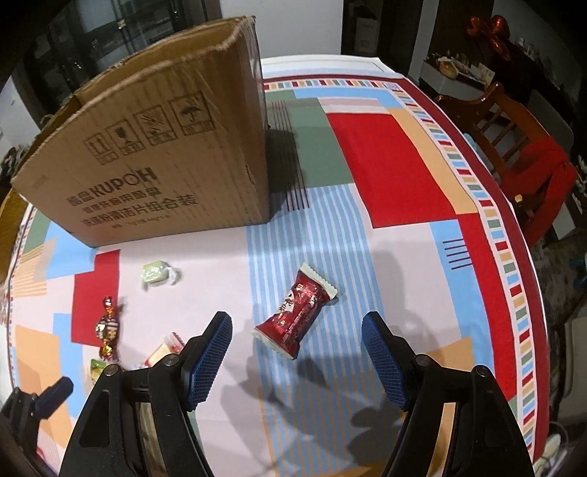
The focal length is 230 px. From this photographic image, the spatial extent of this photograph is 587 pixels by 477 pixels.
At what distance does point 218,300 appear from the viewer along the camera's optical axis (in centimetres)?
17.2

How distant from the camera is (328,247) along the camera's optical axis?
0.186 metres

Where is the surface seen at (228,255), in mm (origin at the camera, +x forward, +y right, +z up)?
(187, -59, -2)

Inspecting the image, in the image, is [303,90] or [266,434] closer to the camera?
[266,434]

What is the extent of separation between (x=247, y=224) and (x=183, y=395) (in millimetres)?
151

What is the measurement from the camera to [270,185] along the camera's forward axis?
0.215 meters

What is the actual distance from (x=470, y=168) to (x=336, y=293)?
0.258m

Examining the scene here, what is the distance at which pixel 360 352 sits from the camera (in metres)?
0.152

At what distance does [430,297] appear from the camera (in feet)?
0.540

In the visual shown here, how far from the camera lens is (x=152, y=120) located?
80 mm

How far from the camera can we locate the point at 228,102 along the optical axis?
0.084 meters

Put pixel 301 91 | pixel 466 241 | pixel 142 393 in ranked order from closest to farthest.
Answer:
pixel 142 393 < pixel 466 241 < pixel 301 91

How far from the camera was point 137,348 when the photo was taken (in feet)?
0.506

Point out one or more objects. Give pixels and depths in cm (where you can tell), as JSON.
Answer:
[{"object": "colourful patchwork tablecloth", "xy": [389, 161], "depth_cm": 22.6}, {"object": "red cushion", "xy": [532, 161]}, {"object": "red snack packet", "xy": [295, 317], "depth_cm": 14.8}]

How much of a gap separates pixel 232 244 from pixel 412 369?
0.540 feet

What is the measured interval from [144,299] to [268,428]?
15.4 cm

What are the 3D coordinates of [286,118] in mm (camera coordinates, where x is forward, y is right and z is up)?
(265, -14, 179)

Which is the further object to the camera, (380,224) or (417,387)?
(380,224)
